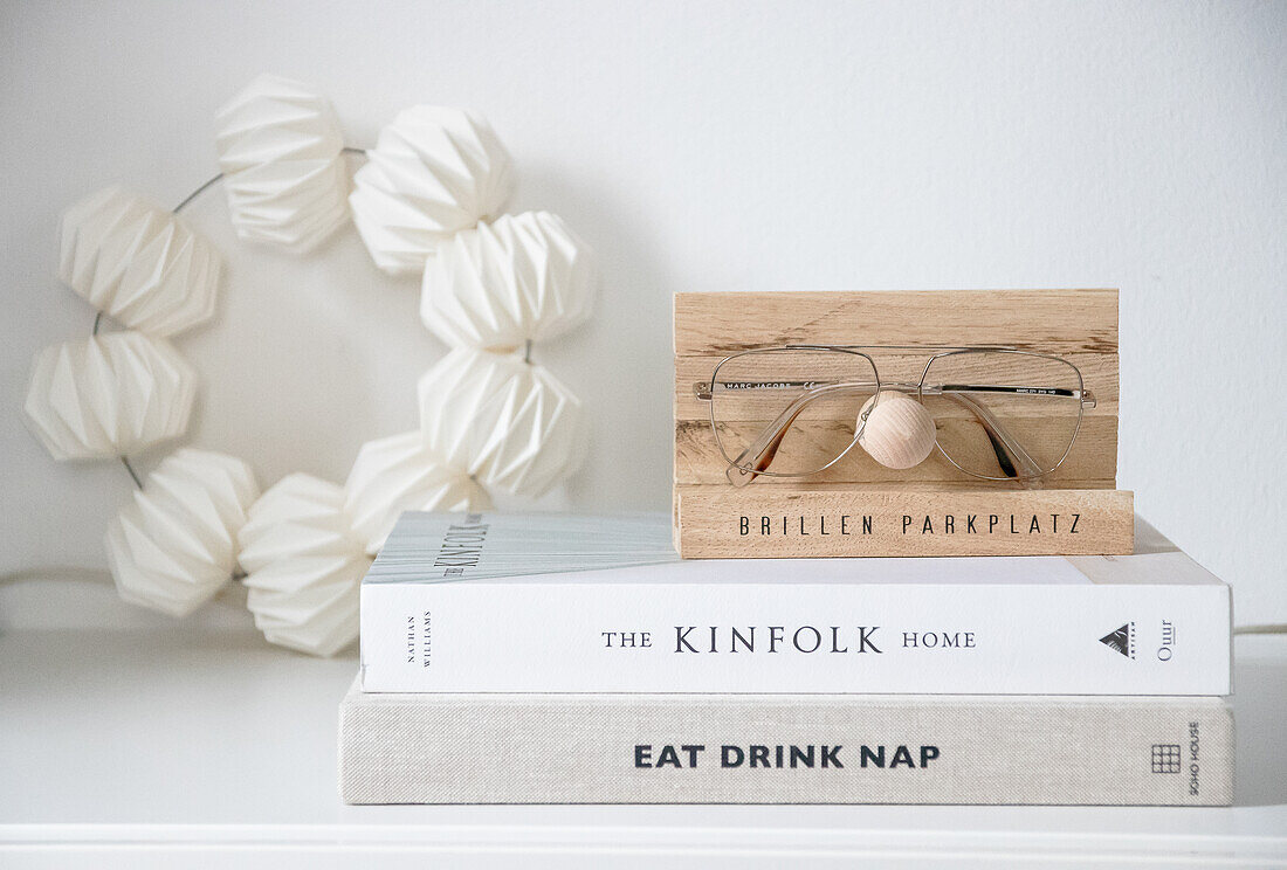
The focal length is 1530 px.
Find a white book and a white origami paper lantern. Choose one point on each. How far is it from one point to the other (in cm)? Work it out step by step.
White book: at (784, 751), depth ≈ 47.1 cm
White origami paper lantern: at (303, 565), depth ≈ 61.8 cm
Offset across the image ≈ 18.7 cm
Depth offset = 61.8 - 47.1 = 14.7 cm
Total distance = √(offset across the image² + depth offset²) = √(18.7² + 14.7²) = 23.8 cm
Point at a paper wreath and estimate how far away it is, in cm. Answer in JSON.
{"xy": [389, 477], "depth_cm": 62.0}
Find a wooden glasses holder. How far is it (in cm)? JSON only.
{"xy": [872, 487], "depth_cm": 51.5}
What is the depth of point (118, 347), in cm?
62.2
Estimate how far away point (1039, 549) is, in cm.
50.3
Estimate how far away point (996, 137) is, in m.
0.642
